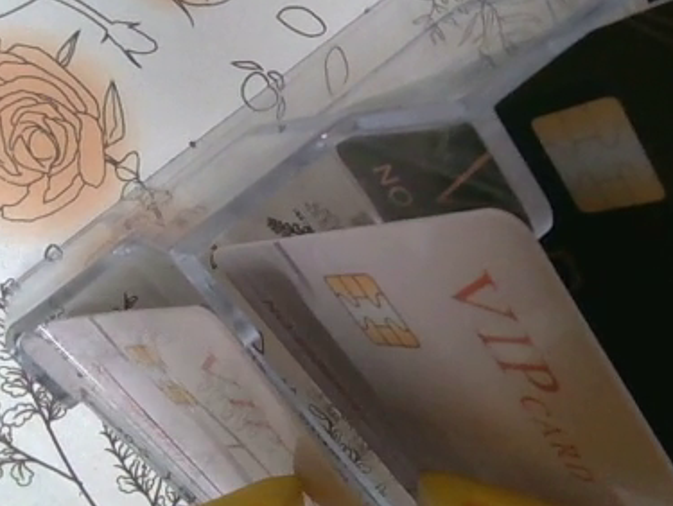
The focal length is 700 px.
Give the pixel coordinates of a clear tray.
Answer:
(133, 259)

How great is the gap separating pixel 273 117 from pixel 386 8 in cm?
2.8

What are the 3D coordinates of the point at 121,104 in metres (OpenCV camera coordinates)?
(-0.035, -0.024, 0.113)

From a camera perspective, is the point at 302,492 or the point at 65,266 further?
the point at 65,266

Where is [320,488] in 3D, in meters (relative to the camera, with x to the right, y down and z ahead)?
(-0.002, 0.030, 0.089)

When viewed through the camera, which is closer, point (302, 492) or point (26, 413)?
point (302, 492)

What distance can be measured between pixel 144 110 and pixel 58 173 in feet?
0.056

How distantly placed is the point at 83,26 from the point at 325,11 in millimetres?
39

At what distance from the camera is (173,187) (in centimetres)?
11.6

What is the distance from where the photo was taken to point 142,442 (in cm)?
11.8

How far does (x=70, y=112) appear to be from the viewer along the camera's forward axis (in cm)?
11.1

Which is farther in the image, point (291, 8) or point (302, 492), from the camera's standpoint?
point (291, 8)

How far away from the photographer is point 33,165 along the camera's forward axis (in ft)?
0.365

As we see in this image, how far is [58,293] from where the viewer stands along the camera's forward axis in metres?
0.116

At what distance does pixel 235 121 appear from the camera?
0.389 feet

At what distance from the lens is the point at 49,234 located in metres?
0.114

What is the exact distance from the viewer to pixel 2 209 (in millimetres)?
111

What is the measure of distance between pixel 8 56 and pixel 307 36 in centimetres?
4.7
